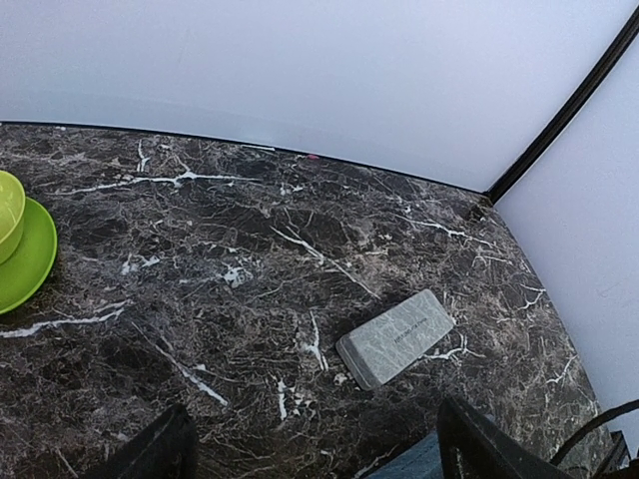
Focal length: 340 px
The rectangular grey textured case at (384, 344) lies roughly 274 mm from the fingertips.
The green cup lies roughly 311 mm from the fingertips.
